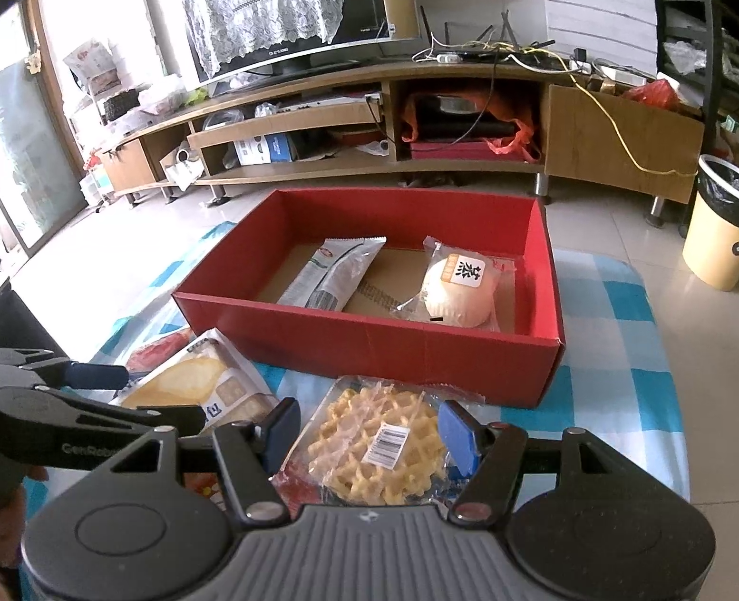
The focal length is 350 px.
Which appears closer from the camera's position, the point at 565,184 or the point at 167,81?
the point at 565,184

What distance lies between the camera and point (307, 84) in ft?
2.676

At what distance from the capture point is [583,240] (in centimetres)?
75.8

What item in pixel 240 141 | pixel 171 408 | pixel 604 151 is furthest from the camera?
pixel 240 141

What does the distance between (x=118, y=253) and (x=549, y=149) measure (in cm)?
152.2

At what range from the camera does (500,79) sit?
0.763 meters

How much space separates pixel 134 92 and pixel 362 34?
1.238 metres

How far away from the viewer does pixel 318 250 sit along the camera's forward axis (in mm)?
358

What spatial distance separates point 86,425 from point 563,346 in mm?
228

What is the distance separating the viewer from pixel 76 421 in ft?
0.316

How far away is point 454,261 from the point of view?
0.276 metres

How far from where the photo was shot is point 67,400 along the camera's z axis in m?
0.113

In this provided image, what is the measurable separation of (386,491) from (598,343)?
208 mm

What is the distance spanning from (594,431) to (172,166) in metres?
1.477

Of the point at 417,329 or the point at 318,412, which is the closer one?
the point at 417,329

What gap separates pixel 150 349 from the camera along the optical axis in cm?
27.5

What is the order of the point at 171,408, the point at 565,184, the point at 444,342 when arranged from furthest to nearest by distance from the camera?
the point at 565,184 > the point at 444,342 > the point at 171,408

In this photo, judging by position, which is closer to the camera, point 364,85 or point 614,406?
point 614,406

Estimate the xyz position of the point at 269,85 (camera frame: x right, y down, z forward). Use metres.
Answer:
(-0.314, -0.687, 0.949)

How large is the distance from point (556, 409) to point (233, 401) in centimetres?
21.6

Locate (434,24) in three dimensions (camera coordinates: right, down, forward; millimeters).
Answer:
(213, -915, 894)

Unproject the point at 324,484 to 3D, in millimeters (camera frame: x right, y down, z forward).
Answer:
(-24, 95, 167)

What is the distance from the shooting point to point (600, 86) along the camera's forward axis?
0.573 metres
